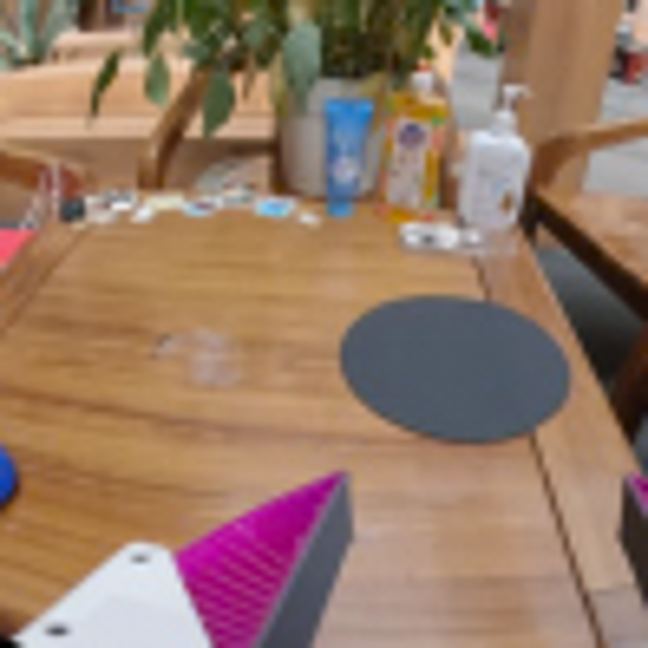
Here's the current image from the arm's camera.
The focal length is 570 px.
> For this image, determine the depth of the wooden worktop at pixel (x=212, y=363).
0.510 meters
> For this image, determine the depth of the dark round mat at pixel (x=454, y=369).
0.506 meters
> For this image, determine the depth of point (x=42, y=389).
0.465 meters
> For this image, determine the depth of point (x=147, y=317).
0.565 meters
